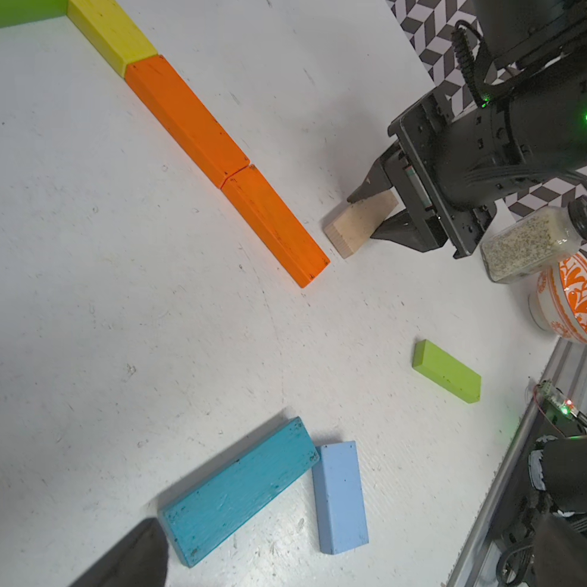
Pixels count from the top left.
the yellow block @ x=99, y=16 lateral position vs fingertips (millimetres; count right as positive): -149
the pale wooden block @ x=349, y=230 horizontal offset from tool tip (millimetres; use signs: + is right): 17
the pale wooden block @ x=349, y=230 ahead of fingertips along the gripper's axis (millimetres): 262
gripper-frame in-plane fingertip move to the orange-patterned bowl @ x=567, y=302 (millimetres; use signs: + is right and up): (256, -110)
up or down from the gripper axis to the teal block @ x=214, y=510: down
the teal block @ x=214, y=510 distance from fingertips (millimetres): 142
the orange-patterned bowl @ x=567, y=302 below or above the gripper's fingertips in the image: above
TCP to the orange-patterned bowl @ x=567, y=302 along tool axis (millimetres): 320
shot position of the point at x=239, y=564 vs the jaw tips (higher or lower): lower
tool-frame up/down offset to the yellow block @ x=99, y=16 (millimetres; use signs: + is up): 123
